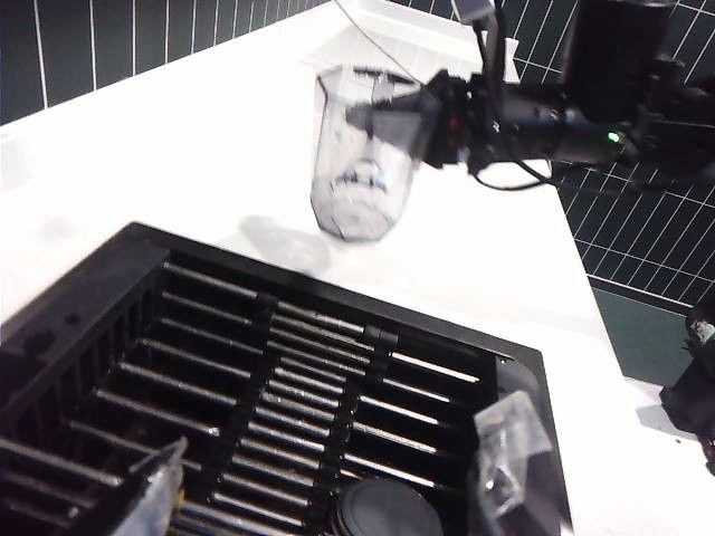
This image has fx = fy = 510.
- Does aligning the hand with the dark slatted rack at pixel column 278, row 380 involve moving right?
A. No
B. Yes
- A
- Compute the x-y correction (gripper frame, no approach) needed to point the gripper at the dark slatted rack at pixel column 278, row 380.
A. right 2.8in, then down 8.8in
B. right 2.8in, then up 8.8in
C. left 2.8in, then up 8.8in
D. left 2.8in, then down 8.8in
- D
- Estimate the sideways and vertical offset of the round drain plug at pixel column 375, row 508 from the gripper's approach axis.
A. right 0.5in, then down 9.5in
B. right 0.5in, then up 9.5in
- A
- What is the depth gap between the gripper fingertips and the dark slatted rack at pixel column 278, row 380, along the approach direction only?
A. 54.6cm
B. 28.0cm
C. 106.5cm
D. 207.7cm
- B
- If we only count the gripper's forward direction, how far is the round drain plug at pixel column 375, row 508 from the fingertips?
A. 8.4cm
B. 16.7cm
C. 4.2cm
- B
